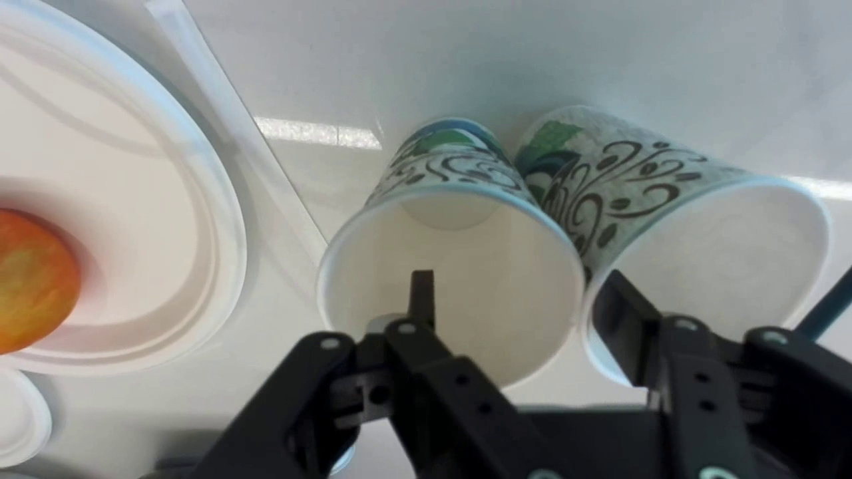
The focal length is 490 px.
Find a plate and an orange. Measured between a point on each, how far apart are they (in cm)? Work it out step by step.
Plate: pixel (229, 255), depth ≈ 26.5 cm
Orange: pixel (33, 282), depth ≈ 24.0 cm
Gap in the image plane ≈ 8.6 cm
Depth gap = 26.5 − 24.0 = 2.5 cm
Distance = √(gap in the image plane² + depth gap²) = √(8.6² + 2.5²) = 9.0 cm
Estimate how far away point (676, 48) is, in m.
0.227
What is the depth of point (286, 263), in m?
0.285
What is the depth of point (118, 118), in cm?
23.5
